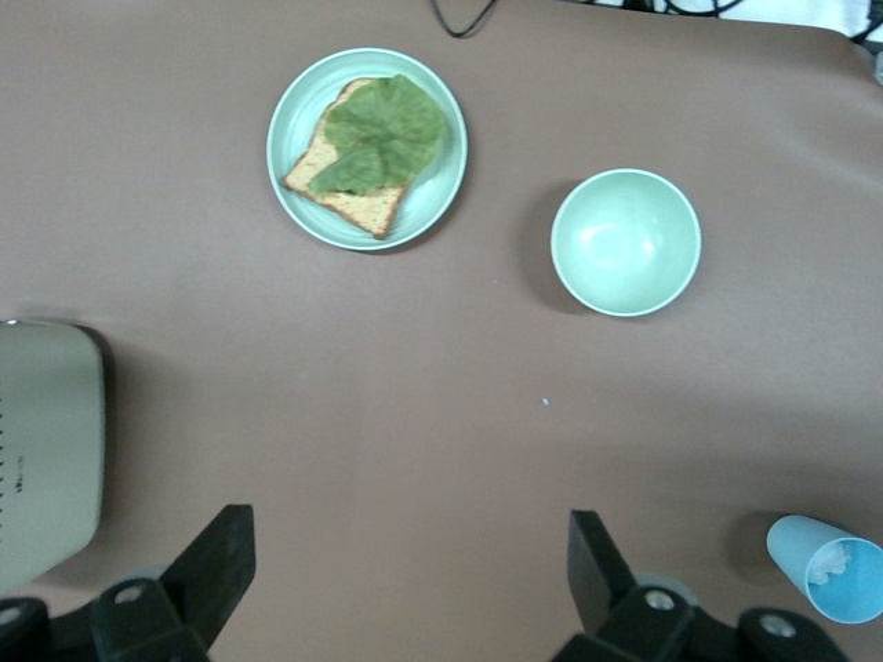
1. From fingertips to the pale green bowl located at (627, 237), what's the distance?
44.4 cm
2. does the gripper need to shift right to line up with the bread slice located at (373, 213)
no
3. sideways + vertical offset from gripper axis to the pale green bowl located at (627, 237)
19.0 cm right / 12.8 cm up
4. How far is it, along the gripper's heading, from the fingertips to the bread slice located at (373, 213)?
38.0 cm
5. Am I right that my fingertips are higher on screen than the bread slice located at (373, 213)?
no
